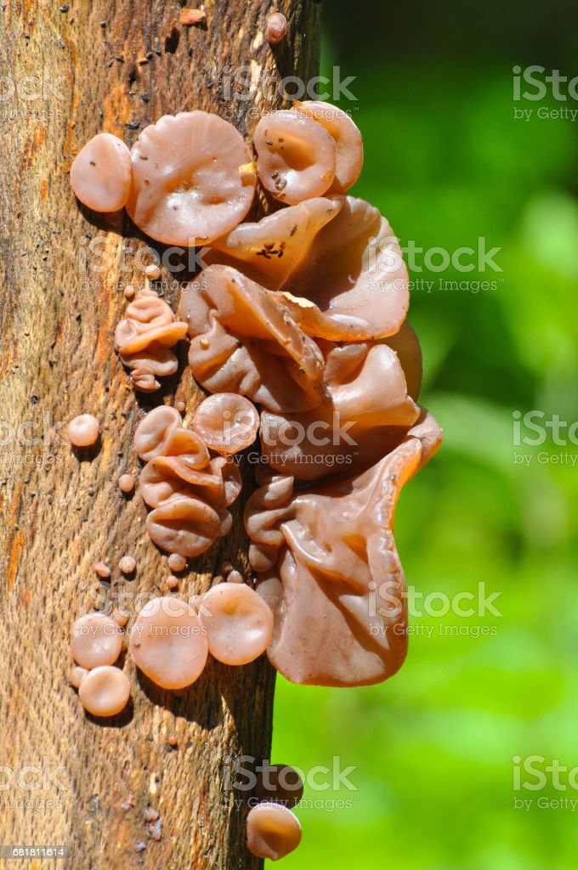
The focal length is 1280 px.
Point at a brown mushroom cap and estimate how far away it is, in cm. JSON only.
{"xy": [249, 341], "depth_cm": 31.5}
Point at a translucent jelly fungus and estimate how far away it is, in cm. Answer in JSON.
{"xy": [190, 179], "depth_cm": 31.1}
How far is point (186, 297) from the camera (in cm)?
31.1
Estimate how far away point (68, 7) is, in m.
0.307
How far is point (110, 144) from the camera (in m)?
0.302
